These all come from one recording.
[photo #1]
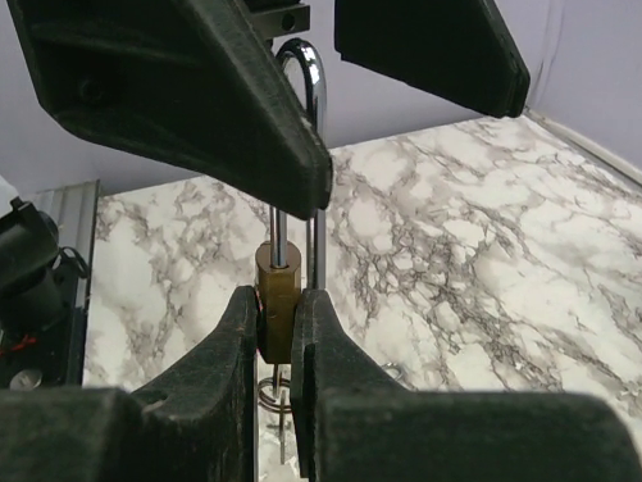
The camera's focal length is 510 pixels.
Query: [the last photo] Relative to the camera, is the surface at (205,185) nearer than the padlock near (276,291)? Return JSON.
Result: {"value": false}
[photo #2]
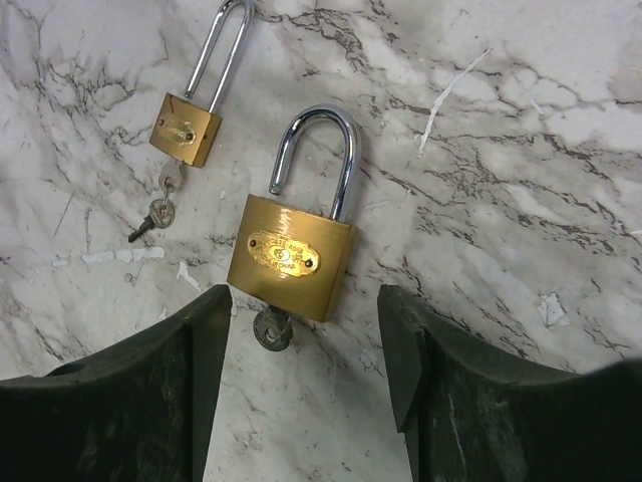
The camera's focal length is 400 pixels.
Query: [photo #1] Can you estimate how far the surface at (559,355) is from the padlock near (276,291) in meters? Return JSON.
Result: {"value_m": 0.430}
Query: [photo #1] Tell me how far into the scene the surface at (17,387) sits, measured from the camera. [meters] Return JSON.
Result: {"value_m": 0.470}
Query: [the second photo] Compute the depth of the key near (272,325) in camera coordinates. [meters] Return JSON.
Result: {"value_m": 0.168}
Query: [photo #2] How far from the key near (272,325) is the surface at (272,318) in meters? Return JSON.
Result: {"value_m": 0.003}
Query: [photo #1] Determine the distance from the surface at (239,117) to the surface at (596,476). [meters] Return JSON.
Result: {"value_m": 0.081}
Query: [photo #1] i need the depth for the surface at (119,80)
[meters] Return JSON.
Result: {"value_m": 0.121}
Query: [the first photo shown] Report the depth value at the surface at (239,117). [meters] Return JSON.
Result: {"value_m": 0.095}
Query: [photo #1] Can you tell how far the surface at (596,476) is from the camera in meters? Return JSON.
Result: {"value_m": 0.032}
